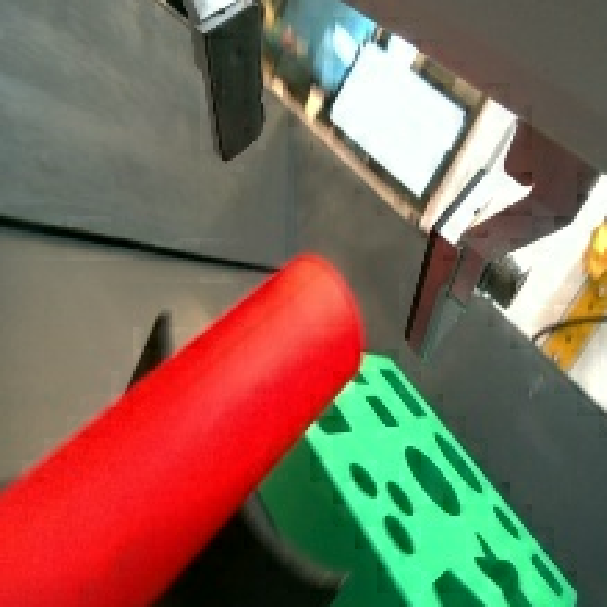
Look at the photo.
Guess how far the surface at (248, 31) is from the lens. Use centimetres. A rough figure will do. Don't use digits.
=> fourteen centimetres
Guess how far the surface at (433, 514) is from the lens. Use centimetres. A rough figure will do. Don't use digits.
=> thirty centimetres
Guess how far the surface at (51, 464) is from the lens. Use centimetres. A rough figure will do. Don't use digits.
=> thirteen centimetres
Guess how far the surface at (256, 259) is from the lens. Use centimetres. A rough figure will do. Don't use digits.
=> fifty-six centimetres
Guess how far the surface at (602, 464) is from the lens. Use centimetres. A rough figure will do. Don't use digits.
=> forty-eight centimetres
Guess how far the surface at (378, 248) is from the lens. Use centimetres. A rough figure will do. Don't use digits.
=> sixty centimetres
In the actual world, the surface at (248, 31) is how far from the surface at (256, 259) (centimetres)? A rough figure will do. Don't use digits.
=> forty-two centimetres
the camera and the surface at (480, 497) less than 57 centimetres apart?
=> yes
